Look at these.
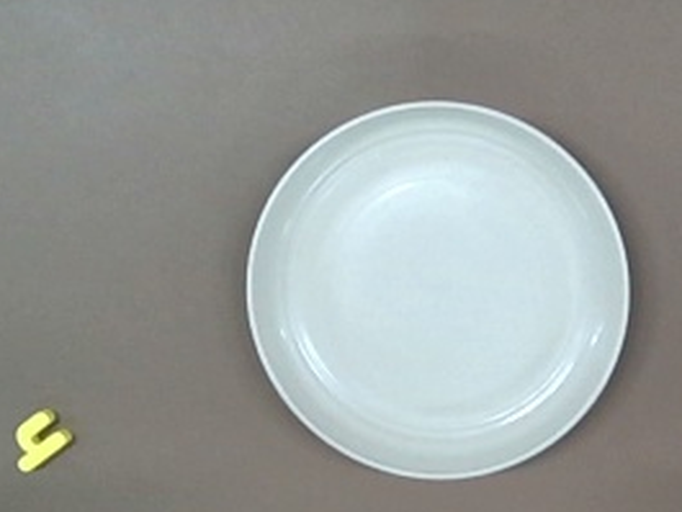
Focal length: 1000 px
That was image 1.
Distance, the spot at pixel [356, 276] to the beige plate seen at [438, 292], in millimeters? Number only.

45

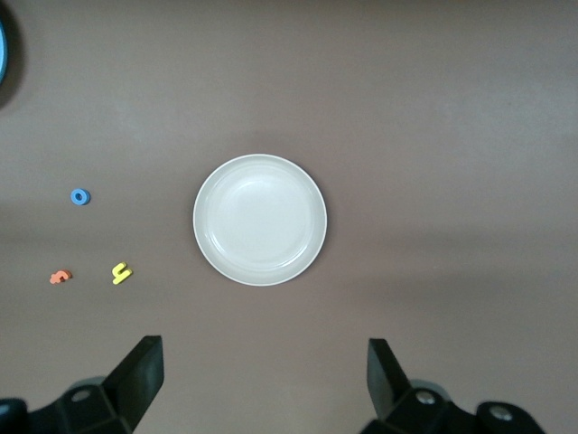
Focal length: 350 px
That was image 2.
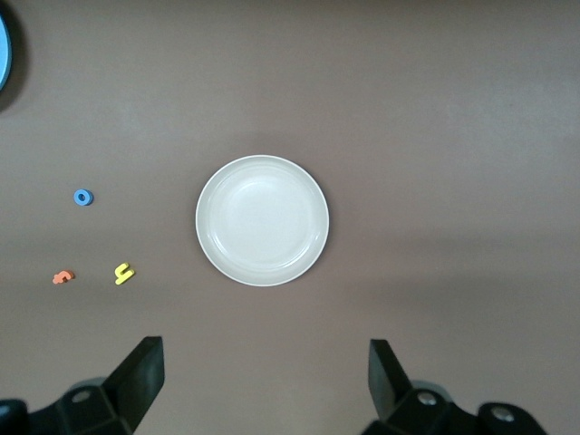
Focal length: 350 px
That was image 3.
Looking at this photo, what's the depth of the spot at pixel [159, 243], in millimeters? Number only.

558

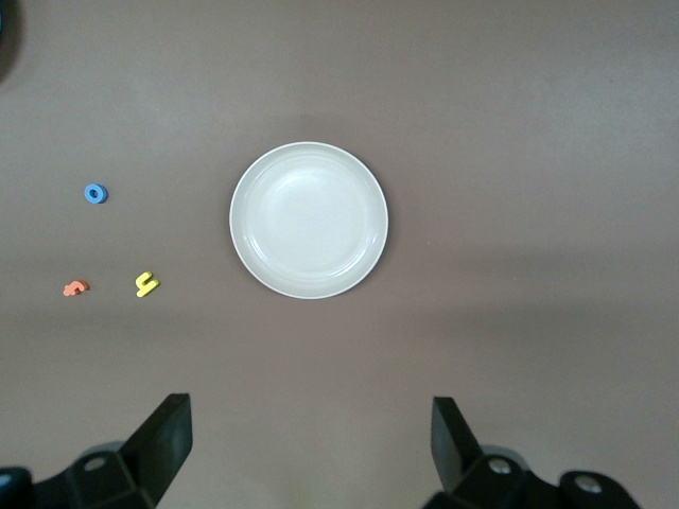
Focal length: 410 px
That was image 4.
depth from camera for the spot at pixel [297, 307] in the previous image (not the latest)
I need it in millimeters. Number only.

566

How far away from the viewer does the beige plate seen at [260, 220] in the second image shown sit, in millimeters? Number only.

539

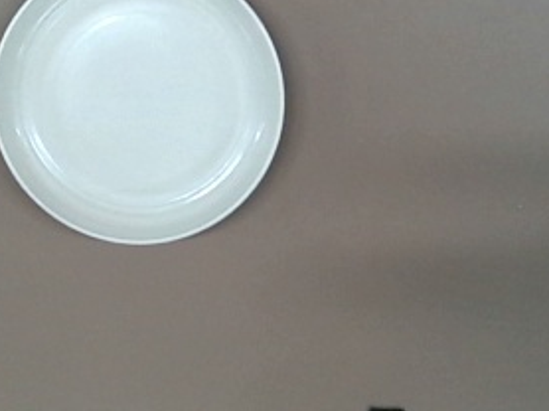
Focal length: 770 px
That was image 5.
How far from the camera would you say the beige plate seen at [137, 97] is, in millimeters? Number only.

525

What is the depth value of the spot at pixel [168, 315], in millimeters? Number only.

575

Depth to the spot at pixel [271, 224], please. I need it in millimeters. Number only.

560

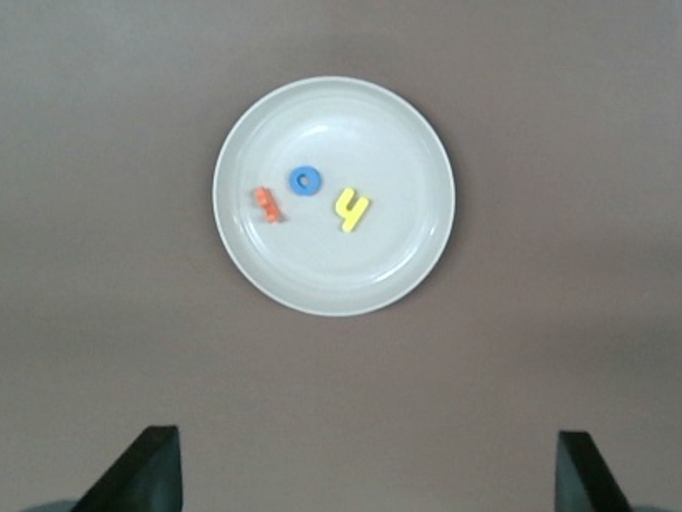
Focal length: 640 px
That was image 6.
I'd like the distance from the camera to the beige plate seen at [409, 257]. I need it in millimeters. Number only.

545

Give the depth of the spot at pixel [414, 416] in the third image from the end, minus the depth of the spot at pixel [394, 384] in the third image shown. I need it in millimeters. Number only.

479

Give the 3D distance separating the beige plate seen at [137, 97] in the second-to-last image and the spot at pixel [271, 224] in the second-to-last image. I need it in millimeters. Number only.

133

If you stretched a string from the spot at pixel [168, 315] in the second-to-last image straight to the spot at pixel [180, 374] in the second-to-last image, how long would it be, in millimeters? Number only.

49

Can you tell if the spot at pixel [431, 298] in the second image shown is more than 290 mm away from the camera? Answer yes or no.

Yes

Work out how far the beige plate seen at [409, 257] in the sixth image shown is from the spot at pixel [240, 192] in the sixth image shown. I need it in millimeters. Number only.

153

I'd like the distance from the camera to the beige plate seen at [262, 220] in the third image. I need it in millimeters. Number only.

542

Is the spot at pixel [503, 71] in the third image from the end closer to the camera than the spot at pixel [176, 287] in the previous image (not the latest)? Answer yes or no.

Yes

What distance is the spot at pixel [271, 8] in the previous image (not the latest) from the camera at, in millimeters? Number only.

519

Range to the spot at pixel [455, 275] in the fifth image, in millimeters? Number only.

579

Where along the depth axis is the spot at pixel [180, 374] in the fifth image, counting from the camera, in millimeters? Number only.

588

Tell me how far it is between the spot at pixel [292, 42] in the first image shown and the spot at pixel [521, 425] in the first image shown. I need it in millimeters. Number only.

236

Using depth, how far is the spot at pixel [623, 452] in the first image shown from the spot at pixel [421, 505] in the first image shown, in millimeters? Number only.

119

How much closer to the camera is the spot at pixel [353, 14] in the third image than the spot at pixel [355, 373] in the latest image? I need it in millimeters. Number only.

89

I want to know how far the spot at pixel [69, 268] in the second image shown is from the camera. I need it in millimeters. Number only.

565

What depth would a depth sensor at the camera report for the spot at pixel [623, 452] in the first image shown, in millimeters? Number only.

529

